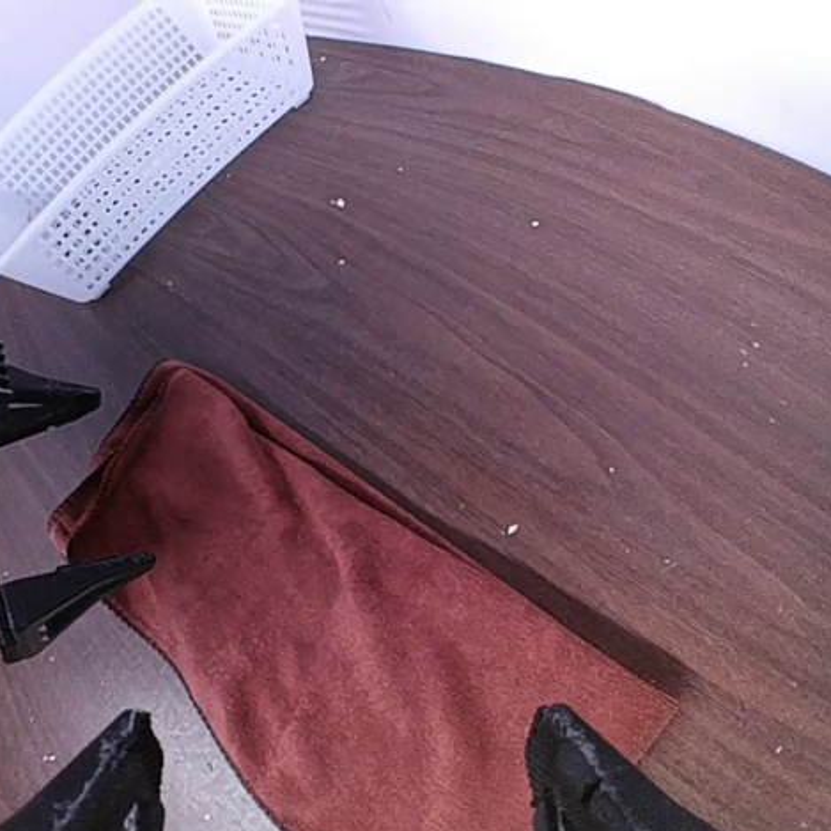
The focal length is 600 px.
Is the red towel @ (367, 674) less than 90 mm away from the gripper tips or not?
no
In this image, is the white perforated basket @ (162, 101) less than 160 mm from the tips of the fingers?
no
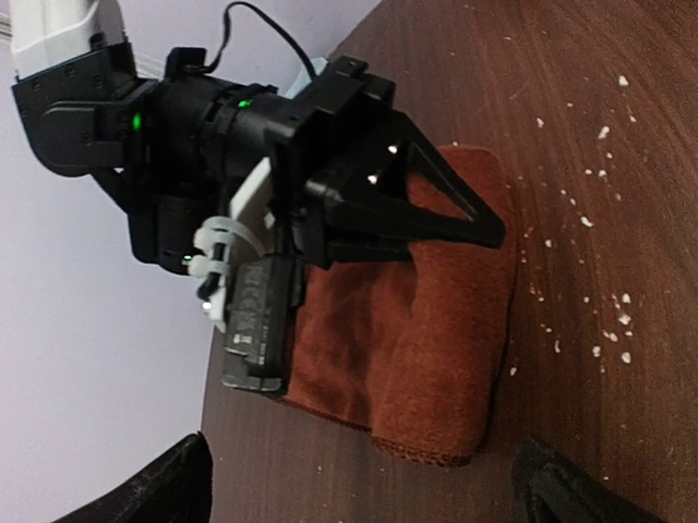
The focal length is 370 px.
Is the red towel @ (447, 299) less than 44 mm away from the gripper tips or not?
no
